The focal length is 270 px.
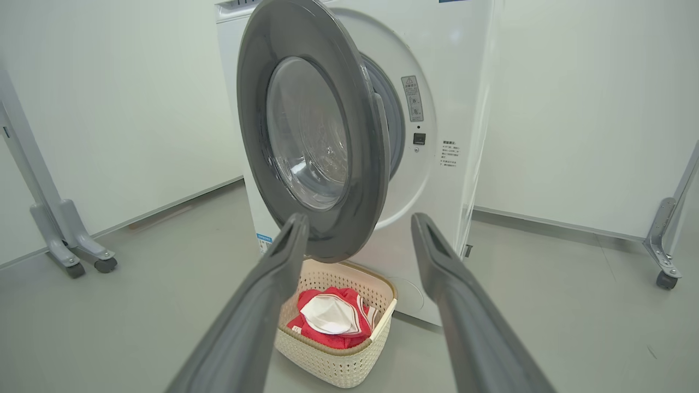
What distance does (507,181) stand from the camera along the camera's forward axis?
968 millimetres

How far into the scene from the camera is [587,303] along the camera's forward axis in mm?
711

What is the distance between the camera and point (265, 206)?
72.1cm

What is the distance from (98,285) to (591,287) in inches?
58.05

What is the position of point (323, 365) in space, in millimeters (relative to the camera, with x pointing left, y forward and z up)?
(51, 495, -279)

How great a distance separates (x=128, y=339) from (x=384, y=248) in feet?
2.140

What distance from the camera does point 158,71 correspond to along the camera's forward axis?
1.022 metres

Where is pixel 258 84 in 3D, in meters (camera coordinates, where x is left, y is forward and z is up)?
(0.196, 0.569, 0.276)

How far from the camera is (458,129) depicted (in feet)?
1.416

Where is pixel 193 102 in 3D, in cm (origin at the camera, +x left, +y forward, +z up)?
(69.0, 116.5, 49.0)

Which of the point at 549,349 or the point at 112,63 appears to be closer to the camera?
the point at 549,349

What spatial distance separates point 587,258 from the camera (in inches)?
34.74

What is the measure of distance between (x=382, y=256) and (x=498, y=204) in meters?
0.649

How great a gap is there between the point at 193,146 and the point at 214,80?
0.316 m

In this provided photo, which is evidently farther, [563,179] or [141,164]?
[141,164]

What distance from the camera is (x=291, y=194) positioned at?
62.7 centimetres

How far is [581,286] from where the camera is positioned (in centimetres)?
76.8

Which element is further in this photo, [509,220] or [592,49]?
[509,220]

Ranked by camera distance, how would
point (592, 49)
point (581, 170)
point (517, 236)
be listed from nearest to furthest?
point (592, 49) → point (581, 170) → point (517, 236)

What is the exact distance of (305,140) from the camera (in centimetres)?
61.6

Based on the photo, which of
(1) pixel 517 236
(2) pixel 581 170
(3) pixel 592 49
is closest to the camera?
(3) pixel 592 49

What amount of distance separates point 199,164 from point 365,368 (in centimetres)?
117.5

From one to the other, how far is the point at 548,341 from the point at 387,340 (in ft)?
1.227
